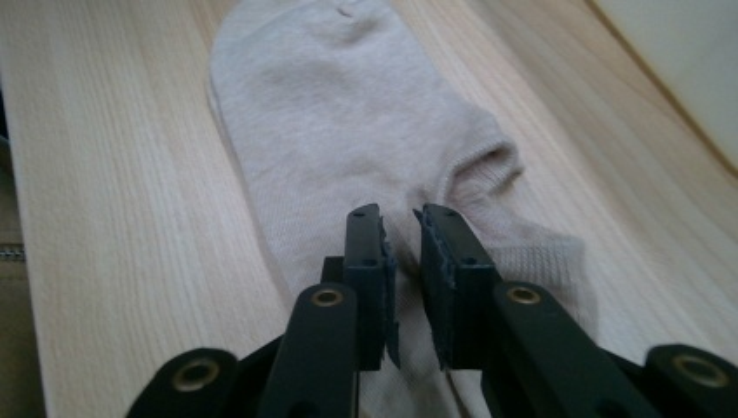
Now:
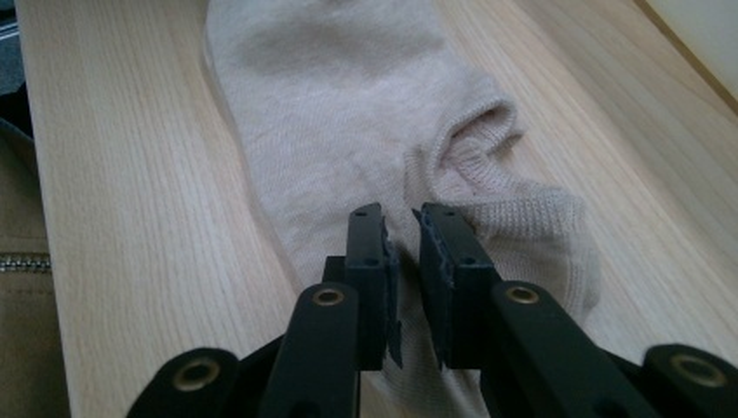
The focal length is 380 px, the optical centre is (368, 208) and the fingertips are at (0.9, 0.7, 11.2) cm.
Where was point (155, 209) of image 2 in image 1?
[125, 219]
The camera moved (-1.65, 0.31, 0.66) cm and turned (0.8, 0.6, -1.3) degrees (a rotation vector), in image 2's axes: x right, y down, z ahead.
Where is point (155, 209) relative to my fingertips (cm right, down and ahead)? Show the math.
Match in image 1: (125, 219)
Lens distortion: small
Corrected for the turn = (125, 219) rotated by (-0.8, -0.6, 1.3) degrees = (119, 219)
Shift in x = 119 - 155 = -36 px
Pixels from centre = 119 - 368 = -249 px
Depth = (focal length * move right - pixels from centre * move ahead) / shift = (380 * (-1.65) - (-249) * 0.66) / (-36) = (-627 - (-164.34)) / (-36) = -462.66 / (-36) = 12.9 cm
Right of the camera = (x - centre x) * depth / focal length = (155 - 368) * 12.9 / 380 = -7.2 cm
Down from the camera = (y - centre y) * depth / focal length = (209 - 208) * 12.9 / 380 = 0.0 cm
From the fingertips = (right, down, depth) - fingertips = (-7.2, 0.0, 12.9) - (0.9, 0.7, 11.2) = (-8.1, -0.7, 1.7) cm
Is that point where the fingertips would close? no
